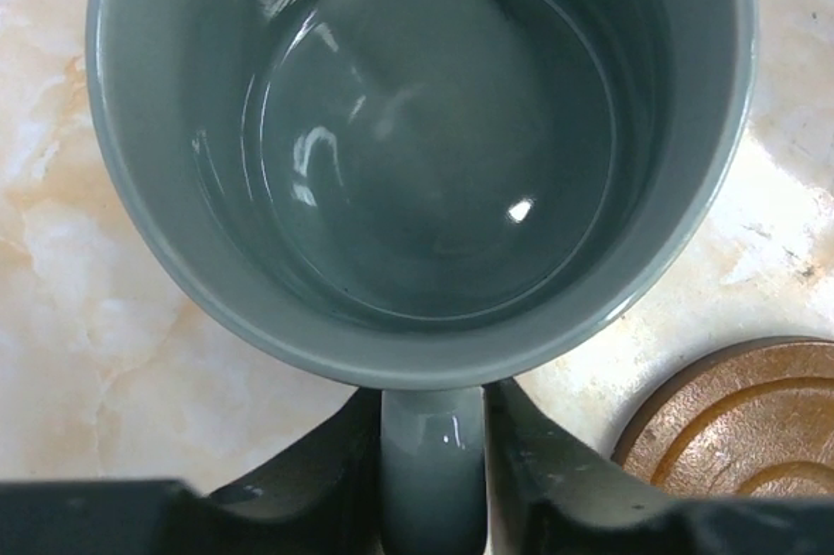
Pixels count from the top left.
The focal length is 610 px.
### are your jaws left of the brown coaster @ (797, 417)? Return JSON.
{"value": true}

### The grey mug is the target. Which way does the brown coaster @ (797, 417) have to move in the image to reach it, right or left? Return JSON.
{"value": "left"}

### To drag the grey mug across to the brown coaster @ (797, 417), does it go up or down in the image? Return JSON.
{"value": "down"}

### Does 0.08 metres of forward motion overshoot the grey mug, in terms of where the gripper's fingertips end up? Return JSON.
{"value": true}

